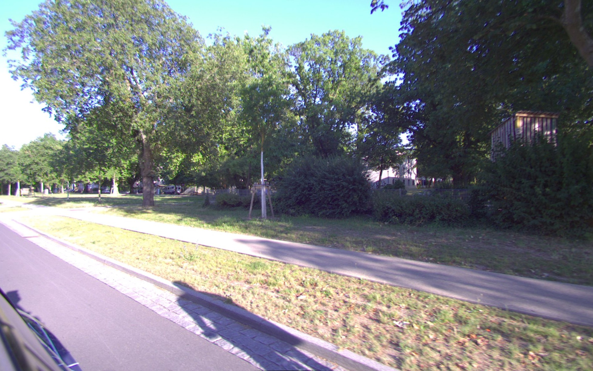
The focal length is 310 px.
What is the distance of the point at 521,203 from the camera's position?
7.74 metres

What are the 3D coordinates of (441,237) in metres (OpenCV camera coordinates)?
(3.55, 1.23, 7.33)

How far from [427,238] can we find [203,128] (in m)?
16.8

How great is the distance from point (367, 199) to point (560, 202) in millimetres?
5401

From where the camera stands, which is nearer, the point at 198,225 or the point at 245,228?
the point at 245,228

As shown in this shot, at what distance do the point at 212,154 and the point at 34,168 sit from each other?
3175cm

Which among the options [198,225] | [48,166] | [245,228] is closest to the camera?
[245,228]

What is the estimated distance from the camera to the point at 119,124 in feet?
60.4

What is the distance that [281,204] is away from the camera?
12.6 metres

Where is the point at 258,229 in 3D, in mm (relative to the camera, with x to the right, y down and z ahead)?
(-1042, 1394, 9765)

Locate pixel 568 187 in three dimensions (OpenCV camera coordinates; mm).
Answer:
(6186, 66, 6895)

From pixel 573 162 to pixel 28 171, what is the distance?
48.8m

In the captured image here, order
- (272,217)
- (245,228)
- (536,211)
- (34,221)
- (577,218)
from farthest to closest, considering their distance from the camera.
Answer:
(34,221)
(272,217)
(245,228)
(536,211)
(577,218)

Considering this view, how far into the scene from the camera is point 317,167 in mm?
12558

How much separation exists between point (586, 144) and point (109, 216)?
63.5 feet

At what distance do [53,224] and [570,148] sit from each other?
61.3 ft

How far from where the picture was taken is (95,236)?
1014 centimetres

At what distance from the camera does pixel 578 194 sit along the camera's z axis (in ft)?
22.1

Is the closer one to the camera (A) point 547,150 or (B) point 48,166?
(A) point 547,150

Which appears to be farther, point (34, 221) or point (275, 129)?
point (34, 221)

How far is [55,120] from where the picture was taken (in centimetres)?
1597

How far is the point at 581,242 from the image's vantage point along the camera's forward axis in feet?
20.6

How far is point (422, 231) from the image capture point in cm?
814
